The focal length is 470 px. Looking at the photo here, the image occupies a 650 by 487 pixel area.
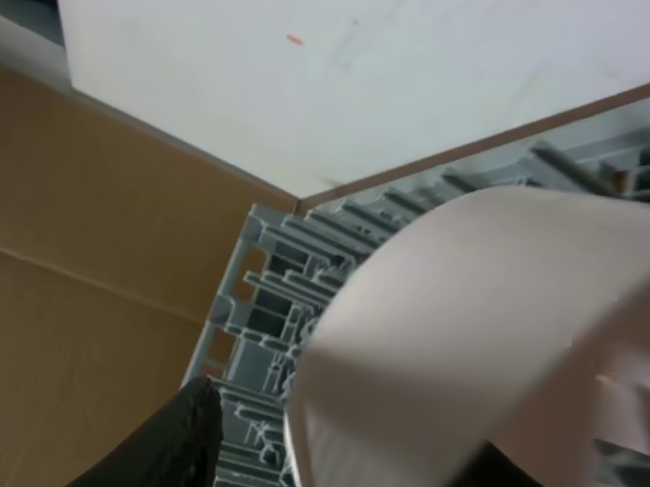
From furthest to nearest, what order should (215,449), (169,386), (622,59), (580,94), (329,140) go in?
(169,386), (329,140), (580,94), (622,59), (215,449)

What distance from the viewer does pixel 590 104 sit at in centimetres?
29.8

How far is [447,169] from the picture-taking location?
34.7cm

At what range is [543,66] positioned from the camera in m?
0.28

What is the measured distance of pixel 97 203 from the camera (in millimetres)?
586

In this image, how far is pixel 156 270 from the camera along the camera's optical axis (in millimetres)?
615

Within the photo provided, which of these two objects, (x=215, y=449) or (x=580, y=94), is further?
(x=580, y=94)

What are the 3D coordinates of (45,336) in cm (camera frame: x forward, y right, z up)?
(55.7, -34.9, -11.6)

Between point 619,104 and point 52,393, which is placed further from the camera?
point 52,393

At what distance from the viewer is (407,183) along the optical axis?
391 millimetres

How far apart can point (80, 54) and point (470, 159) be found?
42.4 centimetres

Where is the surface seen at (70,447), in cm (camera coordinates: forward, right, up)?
(56.6, -32.1, -25.8)

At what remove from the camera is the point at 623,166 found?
238 millimetres

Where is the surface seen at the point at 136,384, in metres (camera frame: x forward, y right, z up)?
(0.602, -0.250, -0.187)

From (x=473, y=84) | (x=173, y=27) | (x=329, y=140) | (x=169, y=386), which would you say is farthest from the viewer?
(x=169, y=386)

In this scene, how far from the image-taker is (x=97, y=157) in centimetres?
58.7

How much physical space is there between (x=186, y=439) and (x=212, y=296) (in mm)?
591

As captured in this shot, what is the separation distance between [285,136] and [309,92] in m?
0.11

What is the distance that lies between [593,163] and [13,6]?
65.6 centimetres

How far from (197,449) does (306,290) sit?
37.5cm

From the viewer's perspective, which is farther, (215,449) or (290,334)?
(290,334)

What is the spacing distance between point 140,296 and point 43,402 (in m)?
0.17

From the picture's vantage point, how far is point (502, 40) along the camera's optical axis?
27.2cm
